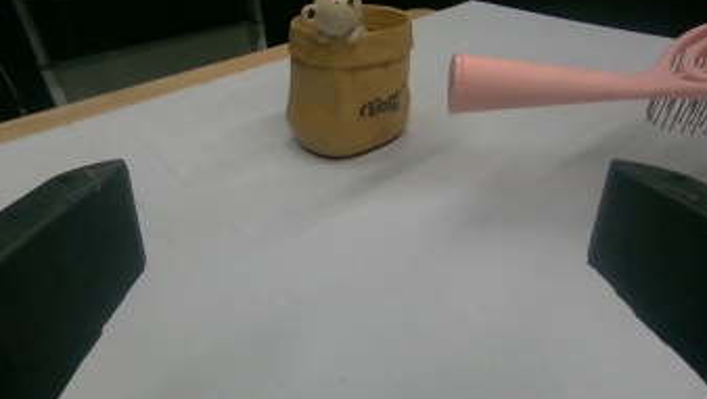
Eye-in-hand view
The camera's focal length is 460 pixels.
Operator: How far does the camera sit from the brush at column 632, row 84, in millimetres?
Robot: About 219 millimetres.
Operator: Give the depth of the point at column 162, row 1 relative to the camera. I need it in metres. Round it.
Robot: Around 1.57 metres.
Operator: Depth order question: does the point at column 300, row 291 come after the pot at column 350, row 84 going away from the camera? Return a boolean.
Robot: False
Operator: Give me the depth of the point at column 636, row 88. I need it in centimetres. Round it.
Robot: I'd estimate 22 centimetres.
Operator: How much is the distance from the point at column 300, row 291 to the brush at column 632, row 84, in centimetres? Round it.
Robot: Somewhere around 19 centimetres.
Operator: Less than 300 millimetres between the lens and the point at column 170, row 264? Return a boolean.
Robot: True
